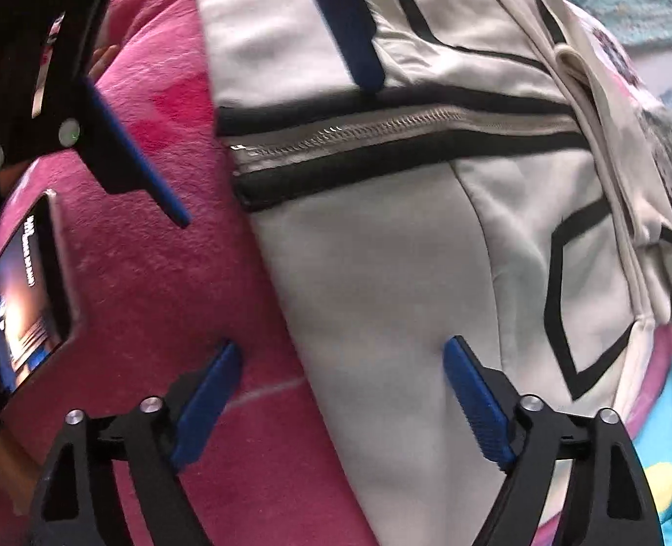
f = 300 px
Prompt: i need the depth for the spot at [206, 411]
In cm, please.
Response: Its depth is about 7.8 centimetres.

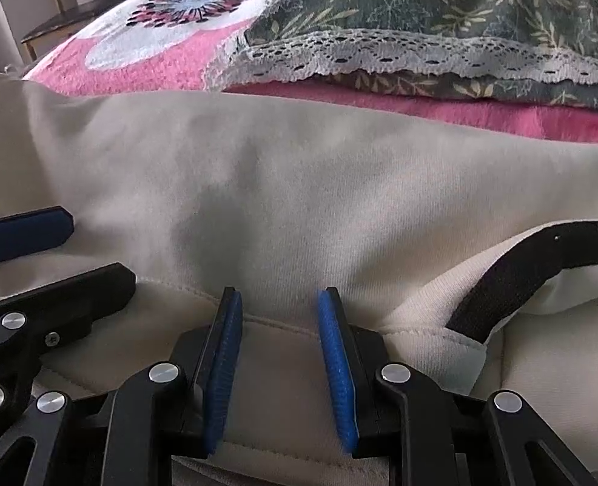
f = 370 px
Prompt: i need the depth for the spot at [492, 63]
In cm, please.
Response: Its depth is about 17.2 centimetres.

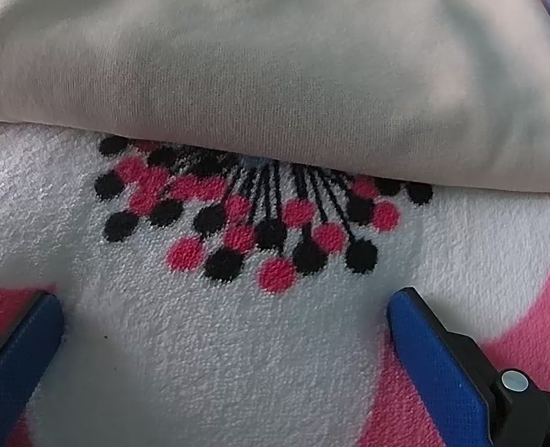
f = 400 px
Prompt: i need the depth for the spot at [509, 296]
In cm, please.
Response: Its depth is about 11.0 centimetres.

